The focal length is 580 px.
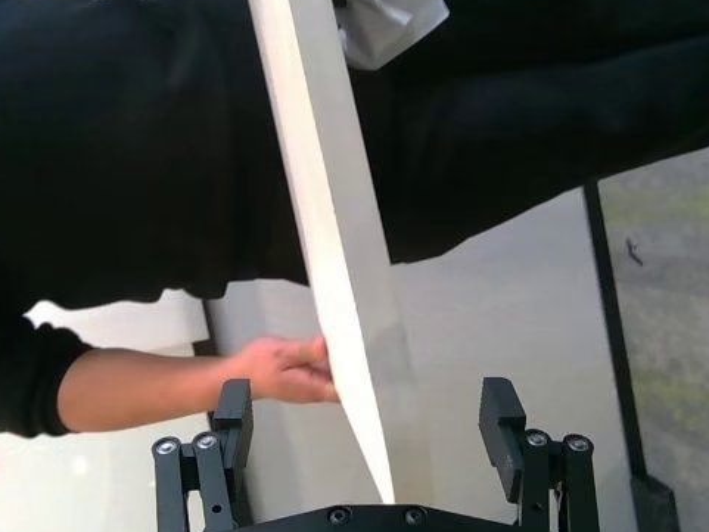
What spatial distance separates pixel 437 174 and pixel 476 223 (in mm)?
88

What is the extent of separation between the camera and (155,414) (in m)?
0.566

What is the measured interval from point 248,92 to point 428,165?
0.206 m

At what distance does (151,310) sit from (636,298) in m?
1.127

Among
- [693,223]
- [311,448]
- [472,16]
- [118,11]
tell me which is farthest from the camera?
[311,448]

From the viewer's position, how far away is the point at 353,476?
1402 mm

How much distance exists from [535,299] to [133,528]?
3.603 feet

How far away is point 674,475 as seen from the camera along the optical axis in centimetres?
140.2

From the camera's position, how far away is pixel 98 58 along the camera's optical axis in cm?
52.9

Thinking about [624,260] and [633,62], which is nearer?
[633,62]

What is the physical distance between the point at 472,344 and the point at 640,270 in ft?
1.375

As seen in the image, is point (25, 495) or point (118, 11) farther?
point (25, 495)

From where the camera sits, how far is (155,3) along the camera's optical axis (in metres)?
0.585

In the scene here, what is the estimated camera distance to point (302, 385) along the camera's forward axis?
54.0 cm

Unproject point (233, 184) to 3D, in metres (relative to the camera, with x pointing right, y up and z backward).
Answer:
(-0.124, 0.083, -0.584)

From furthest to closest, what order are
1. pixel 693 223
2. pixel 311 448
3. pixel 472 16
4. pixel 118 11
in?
pixel 311 448 → pixel 693 223 → pixel 472 16 → pixel 118 11

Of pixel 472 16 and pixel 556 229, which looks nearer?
pixel 472 16

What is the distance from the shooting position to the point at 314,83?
0.197 metres

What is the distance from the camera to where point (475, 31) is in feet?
2.215

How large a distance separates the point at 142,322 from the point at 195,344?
0.129 meters

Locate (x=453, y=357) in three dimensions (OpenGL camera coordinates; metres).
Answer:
(0.239, -0.222, -1.428)

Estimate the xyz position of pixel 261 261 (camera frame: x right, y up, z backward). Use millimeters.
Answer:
(-106, 5, -658)

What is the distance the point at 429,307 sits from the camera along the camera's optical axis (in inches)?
55.46
